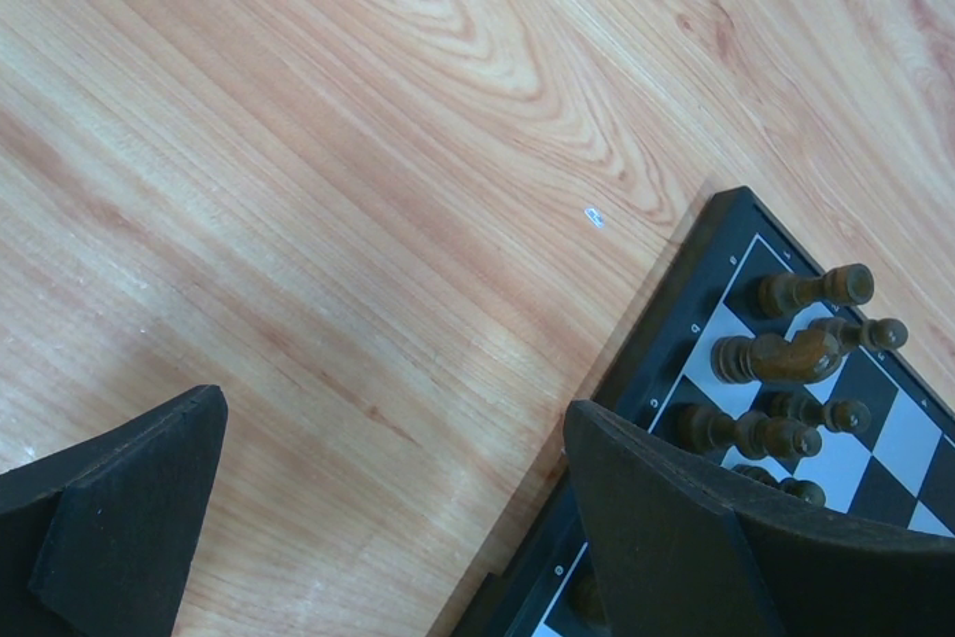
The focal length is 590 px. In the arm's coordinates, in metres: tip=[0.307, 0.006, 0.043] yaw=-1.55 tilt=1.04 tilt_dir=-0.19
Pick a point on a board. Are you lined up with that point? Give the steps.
Board: pixel (888, 470)
Spot straight below the gripper: (357, 408)
Gap right in the image ≈ 0.215 m
Gap up in the image ≈ -0.020 m
Image right, in the arm's axes = (cos(yaw), sin(yaw)) = (cos(-1.55), sin(-1.55)) = (0.021, -1.000)
Image up, in the arm's axes = (-sin(yaw), cos(yaw)) = (1.000, 0.021)
Move = gap right * image right + gap up * image up = 0.215 * (0.021, -1.000) + (-0.020) * (1.000, 0.021) = (-0.015, -0.215) m
Goal = tip + move = (0.307, 0.006) + (-0.015, -0.215) = (0.292, -0.209) m
Distance to move = sqrt((-0.015)^2 + (-0.215)^2) = 0.216 m
Lined up (within 0.02 m)? 0.216 >= 0.02, so no
